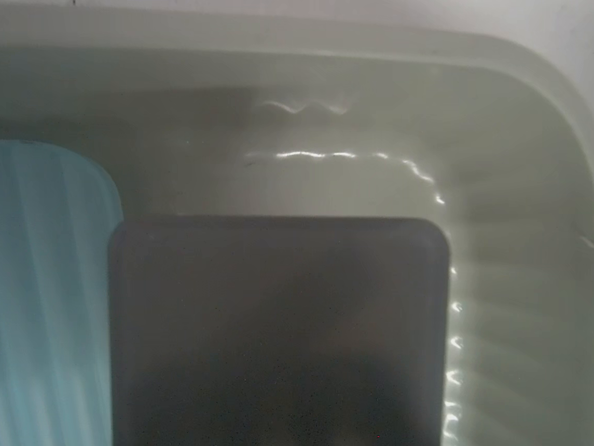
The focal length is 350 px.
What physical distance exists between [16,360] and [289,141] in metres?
0.127

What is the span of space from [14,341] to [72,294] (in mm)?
24

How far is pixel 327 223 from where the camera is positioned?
3.14 inches

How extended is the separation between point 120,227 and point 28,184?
0.197 feet

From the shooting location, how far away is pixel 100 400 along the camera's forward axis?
11.7cm

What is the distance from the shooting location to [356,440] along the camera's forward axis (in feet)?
0.262

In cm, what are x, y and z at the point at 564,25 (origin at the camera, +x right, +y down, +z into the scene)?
(13.4, -9.5, 20.8)

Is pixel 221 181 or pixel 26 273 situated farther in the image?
pixel 221 181

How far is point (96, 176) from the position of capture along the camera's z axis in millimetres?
111

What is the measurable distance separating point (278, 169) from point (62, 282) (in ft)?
0.298

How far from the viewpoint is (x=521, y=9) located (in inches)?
7.79

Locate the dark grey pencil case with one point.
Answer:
(279, 346)

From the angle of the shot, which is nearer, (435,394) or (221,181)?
(435,394)

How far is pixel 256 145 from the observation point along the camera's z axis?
14.3cm

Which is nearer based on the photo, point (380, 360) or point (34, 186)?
point (380, 360)

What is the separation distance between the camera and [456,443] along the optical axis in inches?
7.45

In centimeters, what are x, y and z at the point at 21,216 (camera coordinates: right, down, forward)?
(-9.2, -0.2, 10.3)

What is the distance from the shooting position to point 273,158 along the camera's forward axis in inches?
5.69
